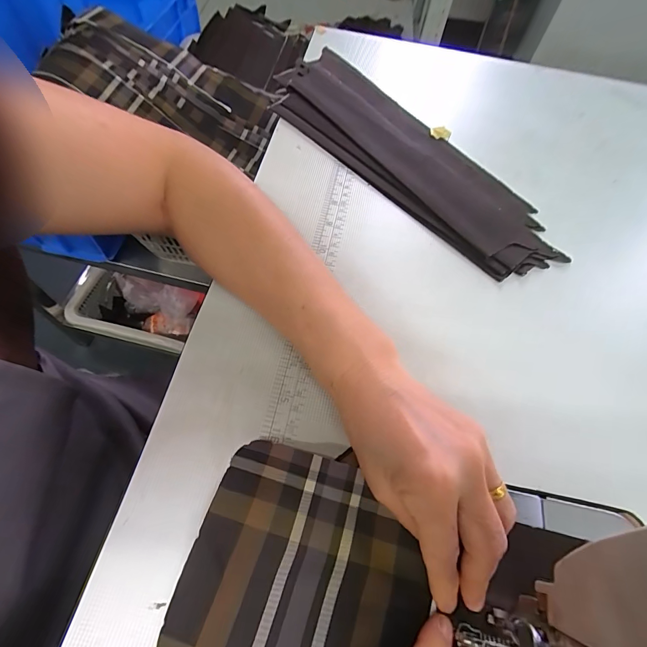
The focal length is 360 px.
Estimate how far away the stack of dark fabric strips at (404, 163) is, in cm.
35.3
